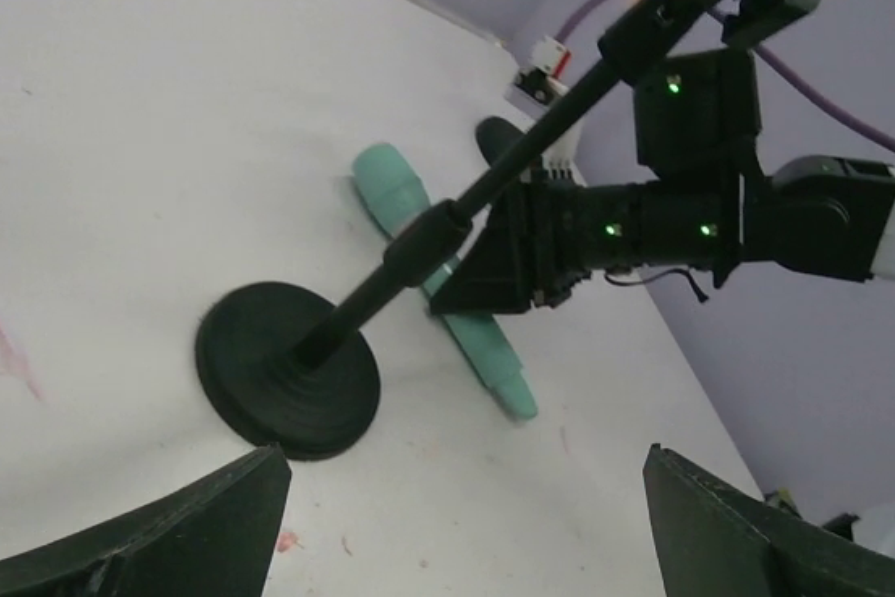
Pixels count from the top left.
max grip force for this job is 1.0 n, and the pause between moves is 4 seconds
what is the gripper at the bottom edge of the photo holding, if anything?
it isn't holding anything.

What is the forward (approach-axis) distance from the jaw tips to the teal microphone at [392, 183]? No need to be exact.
33 cm

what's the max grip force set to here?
1.0 n

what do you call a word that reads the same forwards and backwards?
a word like that is called a palindrome.

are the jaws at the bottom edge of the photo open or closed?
they're open

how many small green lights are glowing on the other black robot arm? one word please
three

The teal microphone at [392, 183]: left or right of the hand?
left

